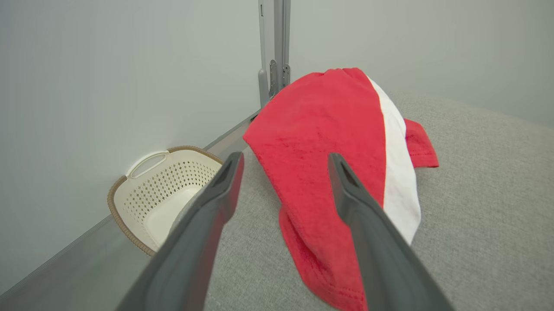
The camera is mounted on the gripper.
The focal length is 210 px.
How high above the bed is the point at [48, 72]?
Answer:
3.8 inches
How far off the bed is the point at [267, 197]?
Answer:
0.0 inches
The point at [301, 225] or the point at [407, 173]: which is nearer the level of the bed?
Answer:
the point at [301, 225]
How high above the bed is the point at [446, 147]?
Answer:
0.0 inches
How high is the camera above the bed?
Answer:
7.5 inches
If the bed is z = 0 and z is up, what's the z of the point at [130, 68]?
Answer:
2.0 inches
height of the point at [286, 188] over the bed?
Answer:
1.6 inches
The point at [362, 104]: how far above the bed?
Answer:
2.9 inches
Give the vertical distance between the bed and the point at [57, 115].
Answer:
1.0 inches
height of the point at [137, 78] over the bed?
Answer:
1.0 inches
